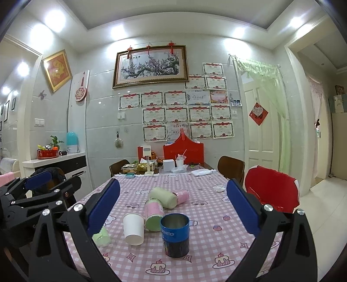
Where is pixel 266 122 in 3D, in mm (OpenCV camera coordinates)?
(1655, -339, 1915)

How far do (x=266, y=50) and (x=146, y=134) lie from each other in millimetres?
2521

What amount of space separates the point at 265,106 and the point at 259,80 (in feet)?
2.06

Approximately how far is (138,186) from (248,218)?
792 millimetres

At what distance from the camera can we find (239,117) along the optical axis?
1547mm

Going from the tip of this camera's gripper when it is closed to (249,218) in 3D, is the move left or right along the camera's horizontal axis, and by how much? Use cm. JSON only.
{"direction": "right", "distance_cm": 5.2}

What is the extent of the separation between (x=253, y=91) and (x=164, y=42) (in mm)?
1796

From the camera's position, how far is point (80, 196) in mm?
1272

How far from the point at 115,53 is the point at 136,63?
0.44 m

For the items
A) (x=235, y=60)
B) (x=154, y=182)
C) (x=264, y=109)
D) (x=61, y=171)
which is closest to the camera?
(x=154, y=182)

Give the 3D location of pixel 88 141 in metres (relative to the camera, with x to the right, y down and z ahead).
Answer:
(-1.127, -0.009, 1.545)

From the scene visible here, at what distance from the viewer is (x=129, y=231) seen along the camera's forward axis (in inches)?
11.44

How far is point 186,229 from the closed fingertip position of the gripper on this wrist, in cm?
19.1

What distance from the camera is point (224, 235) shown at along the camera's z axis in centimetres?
30.4

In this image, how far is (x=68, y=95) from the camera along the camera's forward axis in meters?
1.48

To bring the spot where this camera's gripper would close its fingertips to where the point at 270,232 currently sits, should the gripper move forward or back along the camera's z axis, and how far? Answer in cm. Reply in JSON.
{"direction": "back", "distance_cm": 8.4}

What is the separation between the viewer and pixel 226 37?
1.51 metres

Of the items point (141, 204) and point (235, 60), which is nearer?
point (141, 204)

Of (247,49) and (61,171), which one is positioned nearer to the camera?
(61,171)

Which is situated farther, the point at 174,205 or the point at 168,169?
the point at 168,169

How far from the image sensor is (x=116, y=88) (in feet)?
5.02

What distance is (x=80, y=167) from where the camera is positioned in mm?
1382

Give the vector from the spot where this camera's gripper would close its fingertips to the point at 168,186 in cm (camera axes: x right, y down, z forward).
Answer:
(-3.0, 23.1, 63.7)

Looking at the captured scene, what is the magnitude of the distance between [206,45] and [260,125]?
5.364 feet

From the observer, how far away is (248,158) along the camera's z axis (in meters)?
1.56

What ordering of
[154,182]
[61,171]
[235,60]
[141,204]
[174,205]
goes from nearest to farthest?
[174,205] → [141,204] → [154,182] → [61,171] → [235,60]

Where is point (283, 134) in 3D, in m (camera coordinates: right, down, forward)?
(1.756, -0.110, 1.596)
